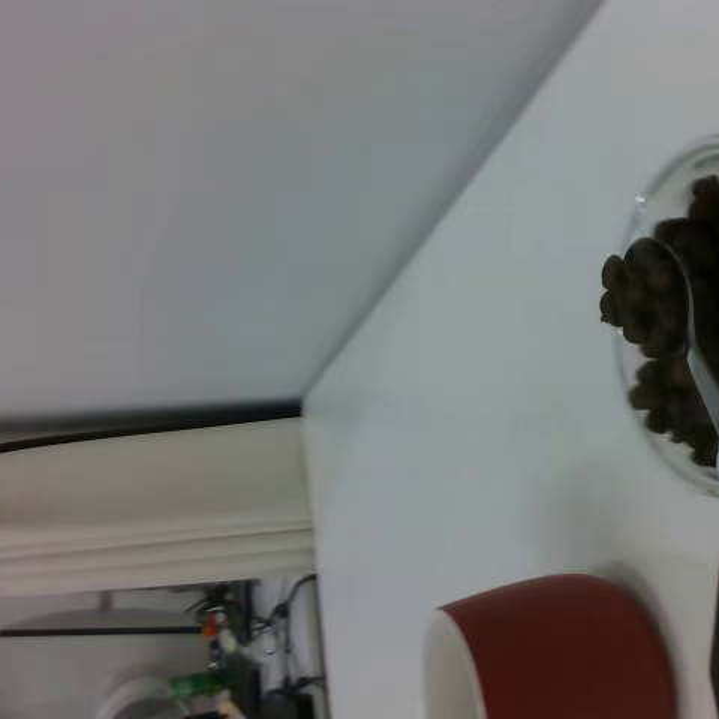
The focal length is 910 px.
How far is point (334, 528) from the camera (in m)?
0.898
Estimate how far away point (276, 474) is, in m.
0.995
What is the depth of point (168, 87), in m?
0.456
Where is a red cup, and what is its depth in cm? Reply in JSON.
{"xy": [562, 644], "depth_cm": 36.3}
